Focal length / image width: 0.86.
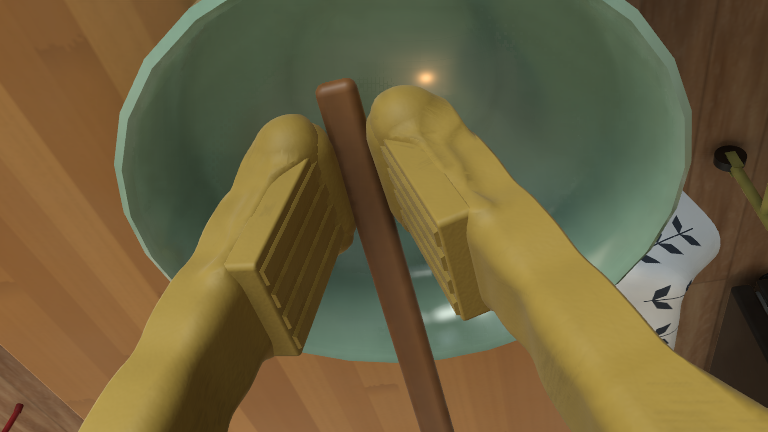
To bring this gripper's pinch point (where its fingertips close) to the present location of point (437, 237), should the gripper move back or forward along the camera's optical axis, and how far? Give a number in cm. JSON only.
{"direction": "back", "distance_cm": 3.8}

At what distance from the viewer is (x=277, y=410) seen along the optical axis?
0.349m

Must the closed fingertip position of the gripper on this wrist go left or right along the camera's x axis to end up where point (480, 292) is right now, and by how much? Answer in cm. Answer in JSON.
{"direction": "right", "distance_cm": 2.0}

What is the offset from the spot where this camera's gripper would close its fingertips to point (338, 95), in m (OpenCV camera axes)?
(-0.004, -0.011, -0.014)

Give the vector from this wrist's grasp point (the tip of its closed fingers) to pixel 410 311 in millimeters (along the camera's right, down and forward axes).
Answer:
(10, 32, 8)

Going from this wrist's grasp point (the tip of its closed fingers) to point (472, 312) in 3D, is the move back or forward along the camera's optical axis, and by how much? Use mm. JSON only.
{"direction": "back", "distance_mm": 28}

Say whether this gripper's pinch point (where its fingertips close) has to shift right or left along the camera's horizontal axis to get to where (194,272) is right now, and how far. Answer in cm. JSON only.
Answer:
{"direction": "left", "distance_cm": 2.5}

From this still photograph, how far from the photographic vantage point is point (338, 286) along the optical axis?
0.711ft

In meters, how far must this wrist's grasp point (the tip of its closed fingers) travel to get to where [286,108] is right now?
0.077

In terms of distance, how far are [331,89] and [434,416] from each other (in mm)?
82

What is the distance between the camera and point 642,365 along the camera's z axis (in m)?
0.070

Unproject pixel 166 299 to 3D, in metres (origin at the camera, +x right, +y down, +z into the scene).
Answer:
(-0.033, 0.013, 0.100)

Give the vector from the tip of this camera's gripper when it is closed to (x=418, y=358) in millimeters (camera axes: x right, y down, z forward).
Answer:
(12, 43, 13)

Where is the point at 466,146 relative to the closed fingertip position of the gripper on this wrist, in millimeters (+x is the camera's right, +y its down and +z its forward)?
(19, 0, -24)

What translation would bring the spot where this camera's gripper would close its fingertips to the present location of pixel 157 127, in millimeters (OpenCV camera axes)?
(-49, -10, 23)

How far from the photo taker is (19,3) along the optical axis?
184mm

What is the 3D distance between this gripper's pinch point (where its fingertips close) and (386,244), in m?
0.018

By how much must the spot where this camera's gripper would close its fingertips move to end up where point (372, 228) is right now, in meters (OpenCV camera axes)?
(0.002, 0.014, -0.002)
